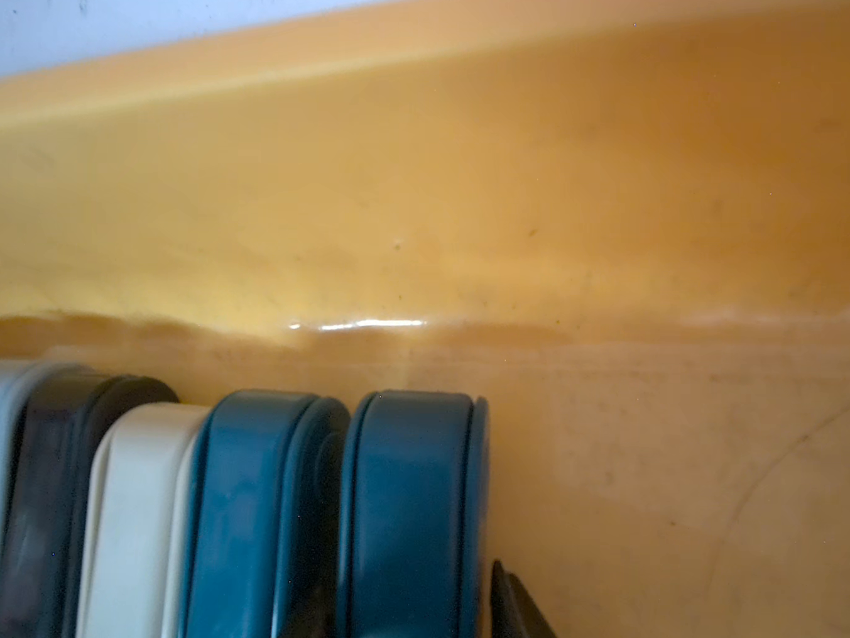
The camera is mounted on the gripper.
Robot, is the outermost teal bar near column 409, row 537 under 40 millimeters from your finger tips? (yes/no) Yes
